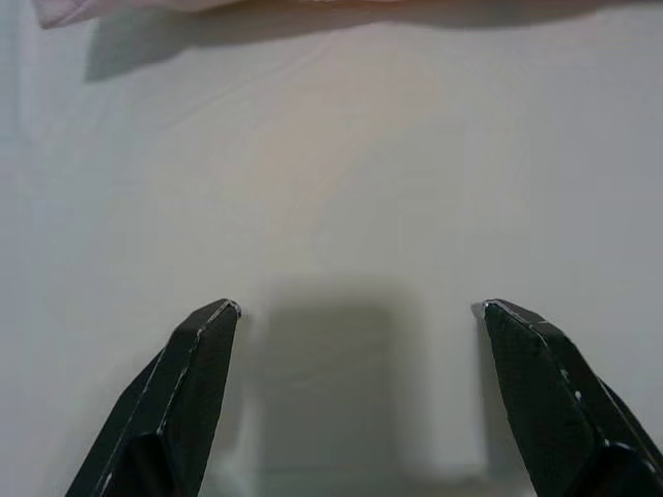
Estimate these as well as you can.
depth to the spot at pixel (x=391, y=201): 13 centimetres
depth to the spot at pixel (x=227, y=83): 17 centimetres
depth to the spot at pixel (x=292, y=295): 12 centimetres
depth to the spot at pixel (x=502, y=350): 10 centimetres
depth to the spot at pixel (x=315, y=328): 12 centimetres
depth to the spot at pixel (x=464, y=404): 11 centimetres
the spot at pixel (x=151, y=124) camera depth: 17 centimetres
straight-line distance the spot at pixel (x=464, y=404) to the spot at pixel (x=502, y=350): 2 centimetres
